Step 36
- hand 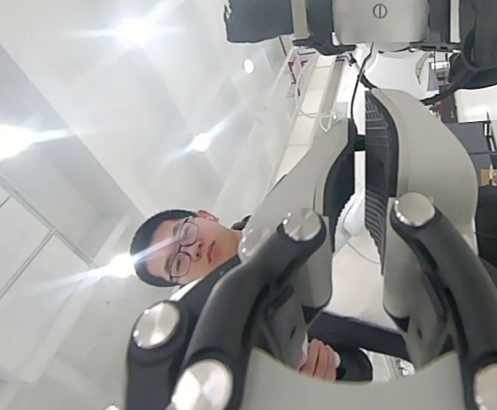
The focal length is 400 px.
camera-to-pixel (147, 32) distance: 4.36 metres
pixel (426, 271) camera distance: 0.08 metres
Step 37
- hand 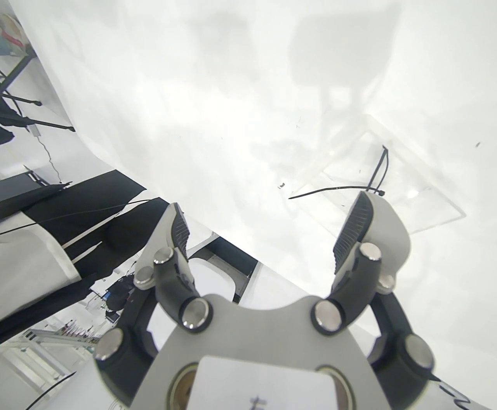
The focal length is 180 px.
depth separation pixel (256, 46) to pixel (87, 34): 0.07 metres
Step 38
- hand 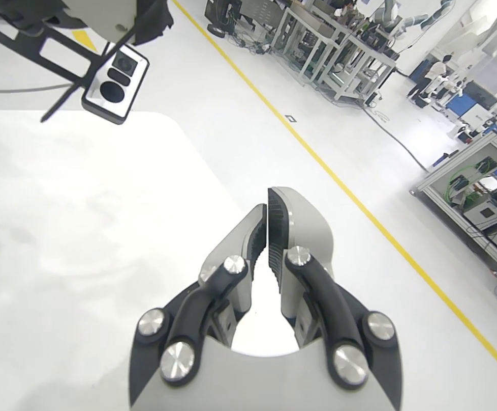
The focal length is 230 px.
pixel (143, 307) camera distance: 0.33 metres
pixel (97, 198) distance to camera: 0.40 metres
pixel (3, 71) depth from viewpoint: 1.34 metres
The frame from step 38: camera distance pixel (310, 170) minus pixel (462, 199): -0.32 metres
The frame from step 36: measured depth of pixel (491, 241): 0.68 metres
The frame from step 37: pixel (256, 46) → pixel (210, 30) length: 0.05 metres
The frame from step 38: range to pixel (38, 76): 1.43 metres
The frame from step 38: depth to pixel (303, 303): 0.08 metres
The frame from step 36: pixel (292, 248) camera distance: 0.09 metres
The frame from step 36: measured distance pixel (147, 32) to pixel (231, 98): 1.39 metres
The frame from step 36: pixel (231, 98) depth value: 5.36 metres
